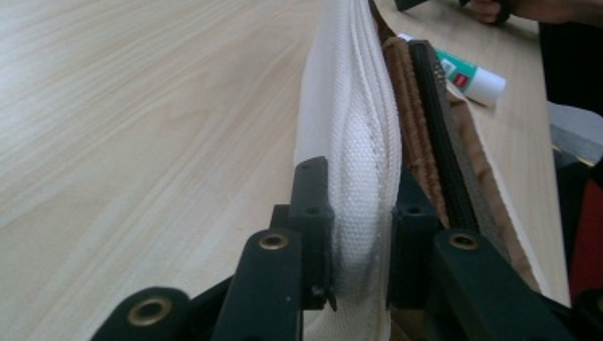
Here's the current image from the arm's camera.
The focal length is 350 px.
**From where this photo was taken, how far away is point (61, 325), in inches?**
5.5 in.

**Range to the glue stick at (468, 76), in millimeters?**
278 mm.

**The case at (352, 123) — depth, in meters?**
0.092 m.

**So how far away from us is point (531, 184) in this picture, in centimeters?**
24.5 cm.

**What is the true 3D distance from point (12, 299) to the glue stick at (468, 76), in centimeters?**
31.2 cm.

